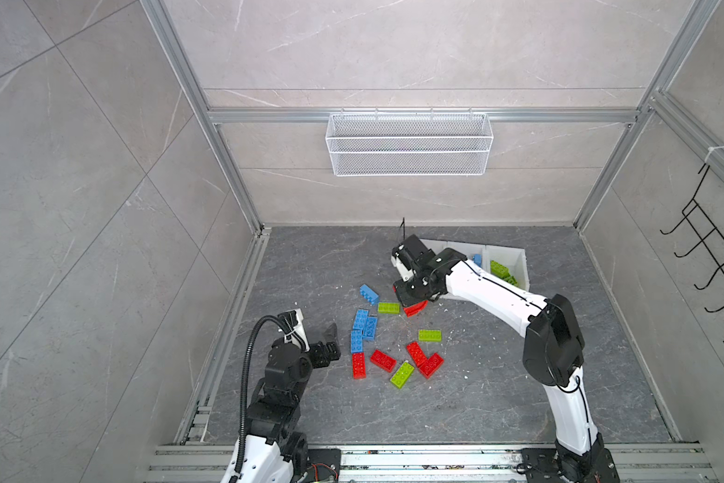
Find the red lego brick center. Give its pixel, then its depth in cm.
(414, 349), 91.1 cm
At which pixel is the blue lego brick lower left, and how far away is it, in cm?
(357, 334), 93.9 cm
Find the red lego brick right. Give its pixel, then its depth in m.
(431, 364), 0.887 m
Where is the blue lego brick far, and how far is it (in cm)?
(371, 296), 101.1 cm
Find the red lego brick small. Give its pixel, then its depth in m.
(385, 361), 0.891 m
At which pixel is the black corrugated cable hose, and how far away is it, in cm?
(273, 317), 62.6 cm
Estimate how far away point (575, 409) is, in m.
0.593
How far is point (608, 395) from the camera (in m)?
0.857
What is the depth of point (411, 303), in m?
0.813
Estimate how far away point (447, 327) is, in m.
0.975
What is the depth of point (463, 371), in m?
0.896
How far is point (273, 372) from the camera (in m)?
0.585
